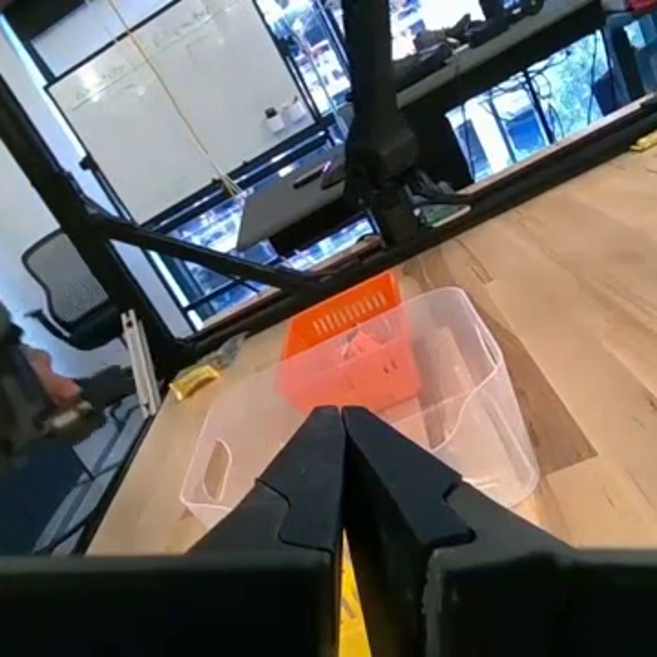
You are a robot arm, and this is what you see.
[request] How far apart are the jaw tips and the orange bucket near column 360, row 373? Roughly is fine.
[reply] 13 inches.
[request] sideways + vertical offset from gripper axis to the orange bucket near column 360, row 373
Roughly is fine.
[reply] 1 inch to the right, 5 inches down.
